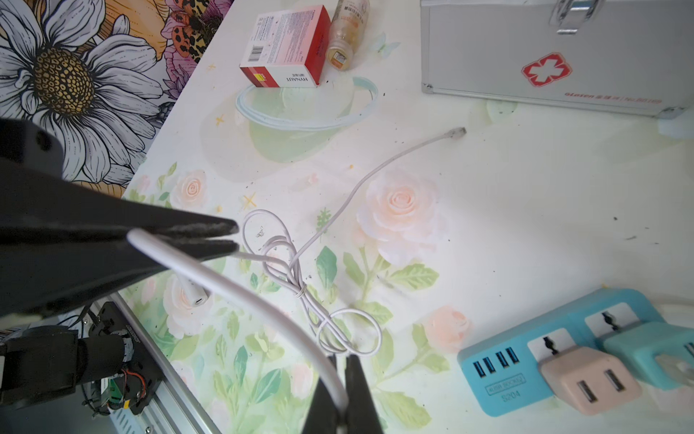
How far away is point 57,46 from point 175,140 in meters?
0.206

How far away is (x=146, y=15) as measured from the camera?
484mm

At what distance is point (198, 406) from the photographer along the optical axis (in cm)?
35.7

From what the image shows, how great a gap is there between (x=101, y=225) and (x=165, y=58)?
0.652 m

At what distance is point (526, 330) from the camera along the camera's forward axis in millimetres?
228

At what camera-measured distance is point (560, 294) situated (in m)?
0.246

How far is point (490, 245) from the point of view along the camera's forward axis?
27.6cm

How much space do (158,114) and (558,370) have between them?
2.554 ft

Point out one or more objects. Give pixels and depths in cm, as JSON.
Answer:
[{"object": "red-white box", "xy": [285, 45], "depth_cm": 38.5}]

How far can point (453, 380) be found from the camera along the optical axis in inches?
10.25

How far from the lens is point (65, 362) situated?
317 millimetres

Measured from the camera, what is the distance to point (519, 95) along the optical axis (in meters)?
0.291

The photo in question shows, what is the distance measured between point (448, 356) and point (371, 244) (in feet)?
0.478

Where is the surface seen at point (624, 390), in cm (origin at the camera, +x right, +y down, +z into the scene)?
(19.4, 10.4, 16.5)

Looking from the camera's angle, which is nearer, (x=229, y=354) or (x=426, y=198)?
(x=426, y=198)

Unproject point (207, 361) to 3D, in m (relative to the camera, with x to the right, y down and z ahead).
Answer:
(-0.201, 0.189, 0.365)

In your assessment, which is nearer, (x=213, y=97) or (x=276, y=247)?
(x=276, y=247)
